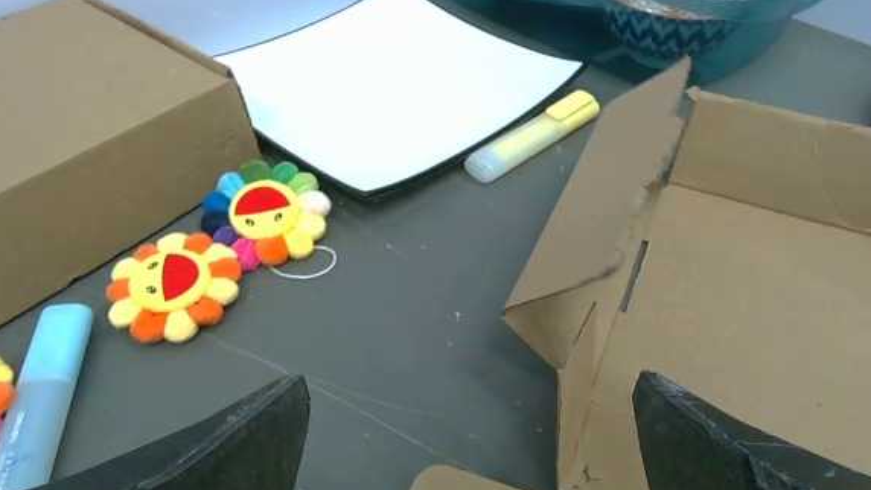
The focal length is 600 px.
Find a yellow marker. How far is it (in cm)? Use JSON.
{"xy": [576, 110], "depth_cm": 41.6}
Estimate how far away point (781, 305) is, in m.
0.322
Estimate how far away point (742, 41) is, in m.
0.451
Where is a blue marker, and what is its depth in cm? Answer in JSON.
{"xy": [28, 437], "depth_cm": 24.9}
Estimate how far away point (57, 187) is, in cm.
29.8
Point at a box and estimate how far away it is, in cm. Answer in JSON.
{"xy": [110, 125], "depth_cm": 31.6}
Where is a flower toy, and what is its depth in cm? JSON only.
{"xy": [174, 288], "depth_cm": 29.9}
